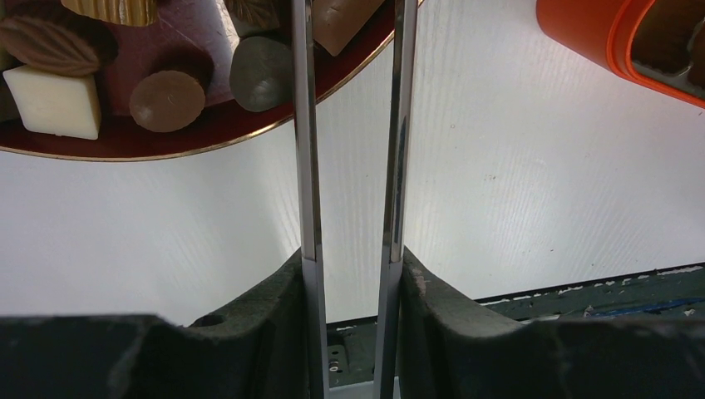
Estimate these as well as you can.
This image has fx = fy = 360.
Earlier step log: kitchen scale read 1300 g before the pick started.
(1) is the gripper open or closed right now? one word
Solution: Open
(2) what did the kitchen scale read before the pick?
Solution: 1300 g
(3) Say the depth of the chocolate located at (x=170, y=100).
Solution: around 153 millimeters
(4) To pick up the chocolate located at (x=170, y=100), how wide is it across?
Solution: around 31 millimeters
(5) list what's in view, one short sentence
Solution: A dark red plate of chocolates, an orange container and the gripper's two metal fingers over a white table.
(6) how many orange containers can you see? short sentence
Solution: There is one orange container, at the top right.
